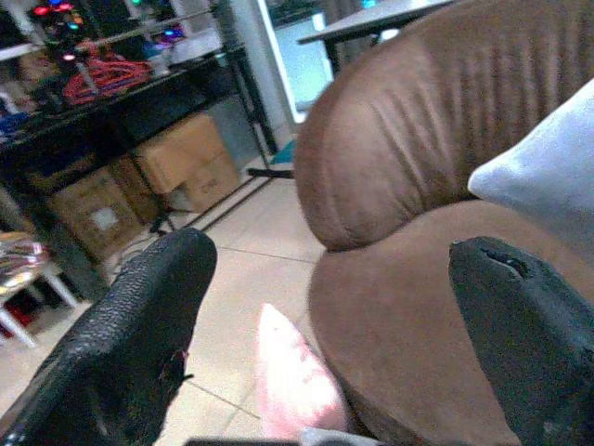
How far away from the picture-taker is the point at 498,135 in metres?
0.712

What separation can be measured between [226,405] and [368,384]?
616 mm

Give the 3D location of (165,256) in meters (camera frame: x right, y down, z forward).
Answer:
(-0.027, 0.007, 0.077)

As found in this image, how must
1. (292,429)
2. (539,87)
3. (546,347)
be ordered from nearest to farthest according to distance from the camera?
(546,347) < (292,429) < (539,87)

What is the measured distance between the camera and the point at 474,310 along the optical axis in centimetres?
9.0

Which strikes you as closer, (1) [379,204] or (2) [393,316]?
(2) [393,316]

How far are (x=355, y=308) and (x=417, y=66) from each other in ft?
1.586

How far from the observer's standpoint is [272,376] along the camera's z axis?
1.995ft

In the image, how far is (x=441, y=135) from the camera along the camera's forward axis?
2.450ft

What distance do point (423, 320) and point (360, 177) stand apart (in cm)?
29.2

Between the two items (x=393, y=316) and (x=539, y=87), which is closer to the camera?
(x=393, y=316)

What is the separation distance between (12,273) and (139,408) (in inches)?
65.73

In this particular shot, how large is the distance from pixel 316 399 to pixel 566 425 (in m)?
0.520

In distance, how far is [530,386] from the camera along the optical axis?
70 mm

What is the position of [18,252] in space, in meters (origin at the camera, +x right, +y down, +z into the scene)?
(-1.048, 0.110, 1.398)

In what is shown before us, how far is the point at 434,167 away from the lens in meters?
0.763

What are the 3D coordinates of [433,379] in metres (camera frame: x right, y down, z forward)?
(0.169, 0.198, 0.474)

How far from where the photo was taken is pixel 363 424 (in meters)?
0.565

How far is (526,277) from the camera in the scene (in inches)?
2.88

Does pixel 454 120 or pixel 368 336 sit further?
pixel 454 120

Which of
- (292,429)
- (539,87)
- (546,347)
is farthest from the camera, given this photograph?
(539,87)

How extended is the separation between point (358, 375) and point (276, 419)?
0.496ft

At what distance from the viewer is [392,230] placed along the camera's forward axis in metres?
0.769
